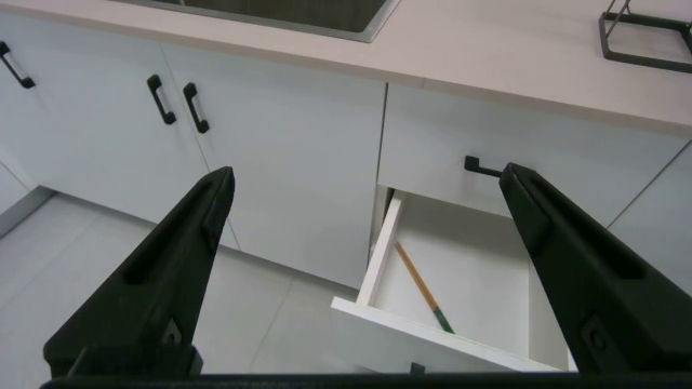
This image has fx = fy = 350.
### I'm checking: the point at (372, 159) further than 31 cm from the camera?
Yep.

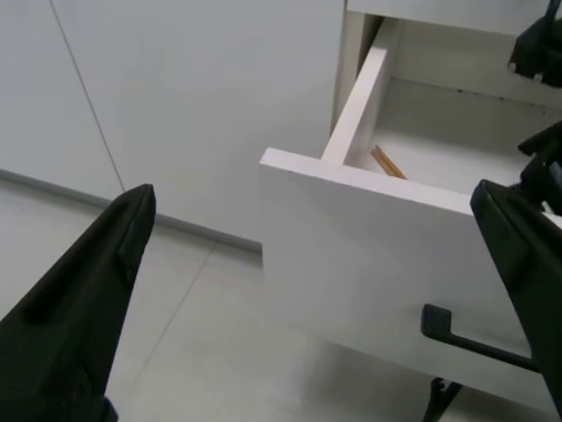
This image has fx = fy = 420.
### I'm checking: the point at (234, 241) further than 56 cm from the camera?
Yep.

